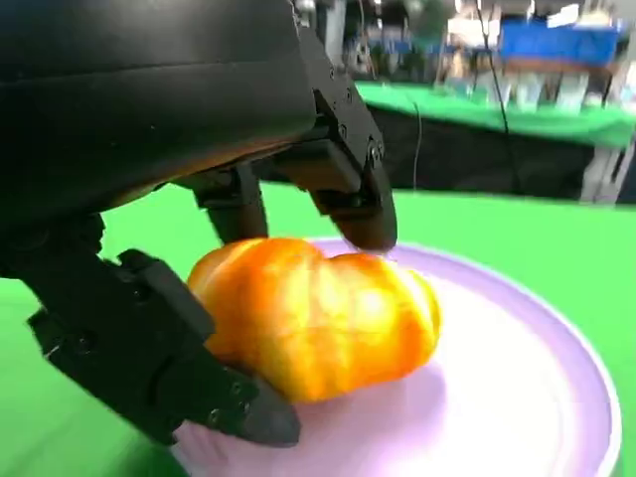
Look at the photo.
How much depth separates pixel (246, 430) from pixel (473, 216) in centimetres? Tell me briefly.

Around 31.4 centimetres, I think.

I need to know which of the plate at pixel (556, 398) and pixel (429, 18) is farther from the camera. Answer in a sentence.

Pixel (429, 18) is farther.

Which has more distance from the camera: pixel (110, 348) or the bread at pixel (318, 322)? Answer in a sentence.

I think the bread at pixel (318, 322).

